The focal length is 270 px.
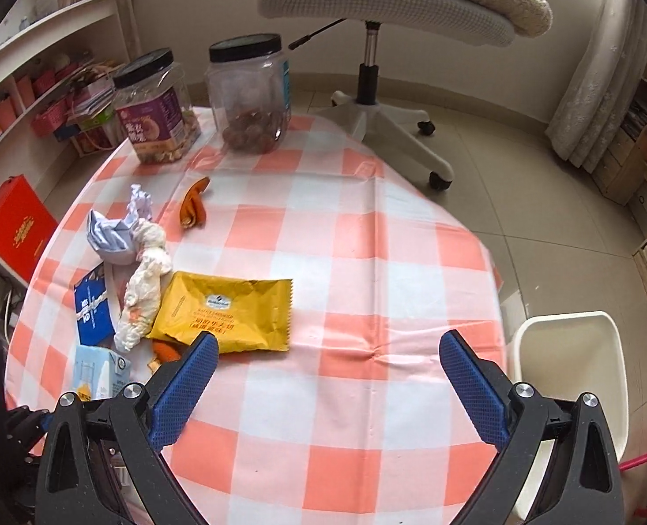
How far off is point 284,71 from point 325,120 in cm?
13.7

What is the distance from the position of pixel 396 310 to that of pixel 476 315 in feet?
0.27

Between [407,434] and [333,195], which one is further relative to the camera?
[333,195]

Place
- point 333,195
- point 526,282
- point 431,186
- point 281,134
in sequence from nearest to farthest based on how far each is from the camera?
1. point 333,195
2. point 281,134
3. point 526,282
4. point 431,186

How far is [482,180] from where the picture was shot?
729 mm

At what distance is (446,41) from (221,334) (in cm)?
125.4

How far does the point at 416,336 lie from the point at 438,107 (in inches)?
46.26

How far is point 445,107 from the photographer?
39.59 inches

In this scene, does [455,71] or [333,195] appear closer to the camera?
[333,195]

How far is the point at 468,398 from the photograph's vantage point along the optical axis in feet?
0.26

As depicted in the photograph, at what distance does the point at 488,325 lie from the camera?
21.8 cm

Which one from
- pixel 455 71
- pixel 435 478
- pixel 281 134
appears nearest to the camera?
pixel 435 478

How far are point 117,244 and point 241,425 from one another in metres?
0.20

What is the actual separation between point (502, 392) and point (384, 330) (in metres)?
0.15

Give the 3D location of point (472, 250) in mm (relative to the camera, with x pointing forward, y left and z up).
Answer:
(264, -161, 13)

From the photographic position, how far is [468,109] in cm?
99.0

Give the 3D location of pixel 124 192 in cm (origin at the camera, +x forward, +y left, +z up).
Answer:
(31.7, 29.8, 10.2)

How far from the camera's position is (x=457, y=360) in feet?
0.30

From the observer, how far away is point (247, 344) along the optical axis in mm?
201

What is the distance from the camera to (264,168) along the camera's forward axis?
327 mm

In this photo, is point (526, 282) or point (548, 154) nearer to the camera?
point (526, 282)

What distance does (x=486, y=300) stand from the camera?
23.2 cm

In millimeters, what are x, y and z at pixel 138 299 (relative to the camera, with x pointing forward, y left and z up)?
(197, 162, -33)
